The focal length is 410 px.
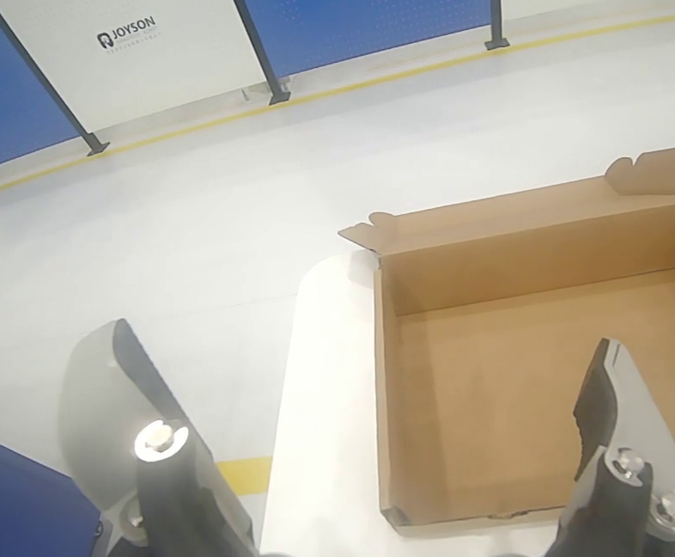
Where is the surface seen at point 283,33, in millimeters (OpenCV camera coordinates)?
(-338, -1564, 2837)

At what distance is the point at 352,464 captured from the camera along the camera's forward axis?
0.32 meters

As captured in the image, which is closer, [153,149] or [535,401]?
[535,401]

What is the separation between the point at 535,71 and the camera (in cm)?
233.5

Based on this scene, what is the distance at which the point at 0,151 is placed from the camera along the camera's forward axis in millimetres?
3545

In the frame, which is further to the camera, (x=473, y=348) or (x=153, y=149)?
(x=153, y=149)

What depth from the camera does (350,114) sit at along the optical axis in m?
2.61

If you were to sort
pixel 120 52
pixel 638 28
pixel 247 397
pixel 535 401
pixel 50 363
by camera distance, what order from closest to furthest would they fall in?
1. pixel 535 401
2. pixel 247 397
3. pixel 50 363
4. pixel 638 28
5. pixel 120 52

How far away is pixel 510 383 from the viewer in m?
0.32

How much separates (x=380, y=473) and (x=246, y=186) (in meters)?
2.23

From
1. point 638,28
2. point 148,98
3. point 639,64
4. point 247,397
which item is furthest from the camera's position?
point 148,98

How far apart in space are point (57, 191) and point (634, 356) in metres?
3.60

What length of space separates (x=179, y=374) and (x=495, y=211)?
131.2cm

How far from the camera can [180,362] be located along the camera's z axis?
155.6cm

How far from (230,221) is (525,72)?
6.150 feet

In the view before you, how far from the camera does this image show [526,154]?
1.80 m

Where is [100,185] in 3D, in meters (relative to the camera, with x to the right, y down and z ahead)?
(-1.539, -0.601, 2.942)

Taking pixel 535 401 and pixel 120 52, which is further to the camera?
pixel 120 52

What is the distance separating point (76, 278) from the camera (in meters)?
2.18

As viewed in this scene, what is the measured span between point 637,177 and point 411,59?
2.84m

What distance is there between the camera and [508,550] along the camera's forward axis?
24.3 cm

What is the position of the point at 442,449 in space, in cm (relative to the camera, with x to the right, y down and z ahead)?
(8.1, 13.3, 30.1)

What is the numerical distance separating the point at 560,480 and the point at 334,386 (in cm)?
20.8
